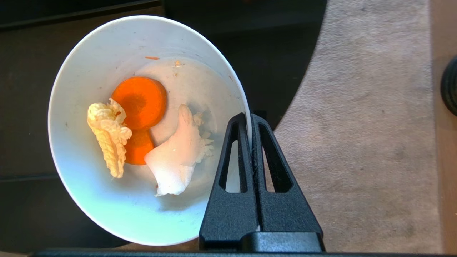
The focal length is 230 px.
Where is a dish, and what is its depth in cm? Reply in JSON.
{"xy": [107, 214], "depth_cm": 13.7}
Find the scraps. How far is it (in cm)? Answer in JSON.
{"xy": [139, 103], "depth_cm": 15.9}
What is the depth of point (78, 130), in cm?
14.7
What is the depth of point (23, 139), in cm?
37.7
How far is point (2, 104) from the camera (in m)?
0.377
